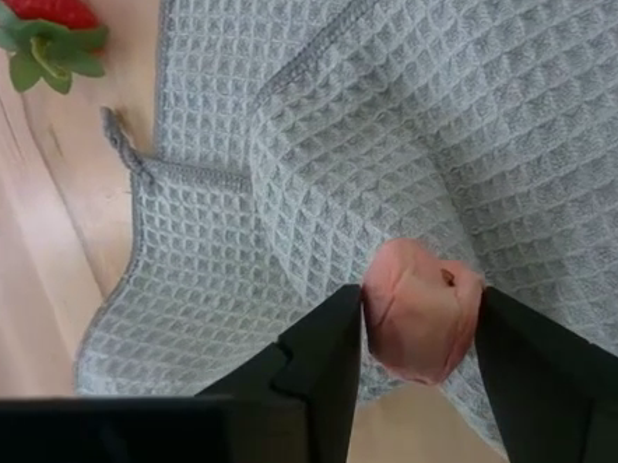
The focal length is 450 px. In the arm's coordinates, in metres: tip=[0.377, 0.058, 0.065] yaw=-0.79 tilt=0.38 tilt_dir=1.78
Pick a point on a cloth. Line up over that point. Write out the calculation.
Cloth: at (533, 118)
Going straight down, the gripper lands at: (419, 304)
Gap right in the picture ≈ 0.025 m
Gap up in the picture ≈ 0.046 m
Picture right, in the arm's axes = (cos(yaw), sin(yaw)) = (cos(-0.79), sin(-0.79)) = (0.704, -0.710)
Picture up, in the arm's axes = (-sin(yaw), cos(yaw)) = (0.710, 0.704)
Move = gap right × picture right + gap up × picture up = 0.025 × (0.704, -0.710) + 0.046 × (0.710, 0.704) = (0.050, 0.015) m
Target = tip + move = (0.377, 0.058) + (0.050, 0.015) = (0.427, 0.073) m
Distance to move = √(0.050² + 0.015²) = 0.052 m
Lined up before moving (within 0.02 m)? 0.052 ≥ 0.02, so no
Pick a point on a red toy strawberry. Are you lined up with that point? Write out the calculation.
Red toy strawberry: at (48, 30)
Going straight down, the gripper lands at: (419, 304)
Gap right in the picture ≈ -0.146 m
Gap up in the picture ≈ 0.083 m
Picture right, in the arm's axes = (cos(yaw), sin(yaw)) = (cos(-0.79), sin(-0.79)) = (0.704, -0.710)
Picture up, in the arm's axes = (-sin(yaw), cos(yaw)) = (0.710, 0.704)
Move = gap right × picture right + gap up × picture up = -0.146 × (0.704, -0.710) + 0.083 × (0.710, 0.704) = (-0.044, 0.162) m
Target = tip + move = (0.377, 0.058) + (-0.044, 0.162) = (0.333, 0.220) m
Distance to move = √((-0.044)² + 0.162²) = 0.168 m
Lined up (within 0.02 m)? 0.168 ≥ 0.02, so no
